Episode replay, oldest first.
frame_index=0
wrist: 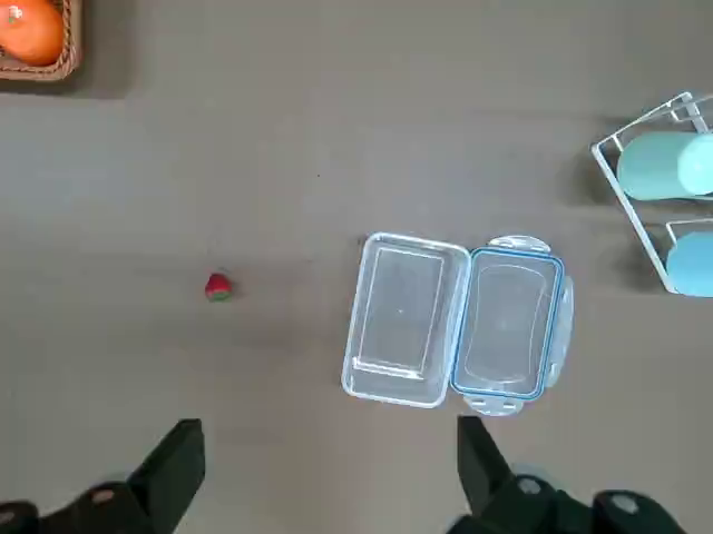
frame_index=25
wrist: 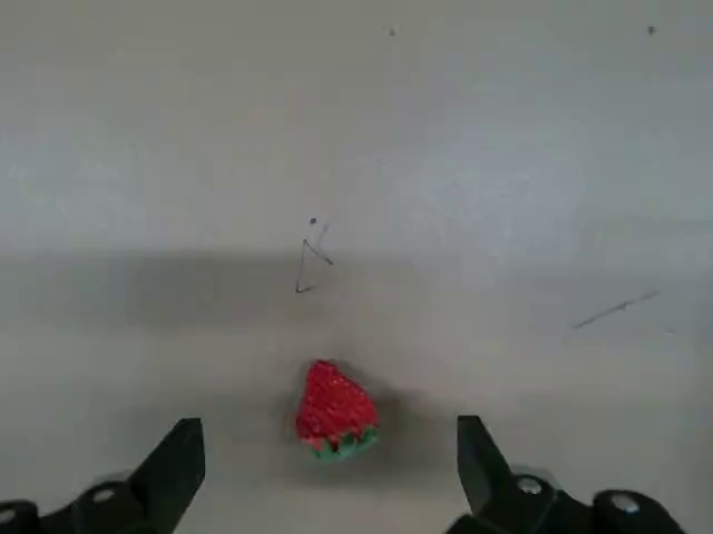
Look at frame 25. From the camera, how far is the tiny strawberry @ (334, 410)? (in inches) 6.4
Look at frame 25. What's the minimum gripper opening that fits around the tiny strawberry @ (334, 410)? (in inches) 1.3
